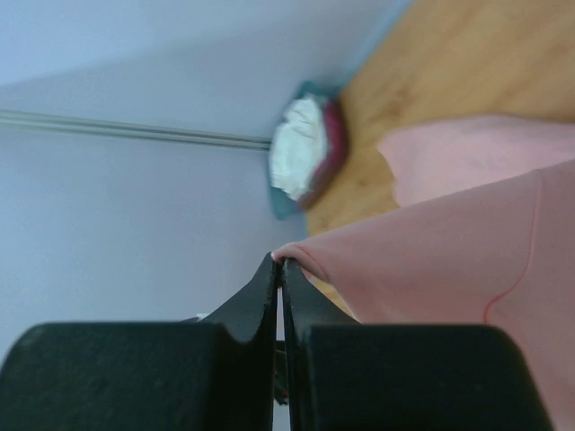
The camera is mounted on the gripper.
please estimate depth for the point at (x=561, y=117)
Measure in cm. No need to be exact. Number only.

37

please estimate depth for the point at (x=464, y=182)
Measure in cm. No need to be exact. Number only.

45

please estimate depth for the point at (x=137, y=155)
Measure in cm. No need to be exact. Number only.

93

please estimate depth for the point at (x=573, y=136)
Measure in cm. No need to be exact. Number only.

35

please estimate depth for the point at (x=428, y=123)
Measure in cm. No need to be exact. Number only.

54

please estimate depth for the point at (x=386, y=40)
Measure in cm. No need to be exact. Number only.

66

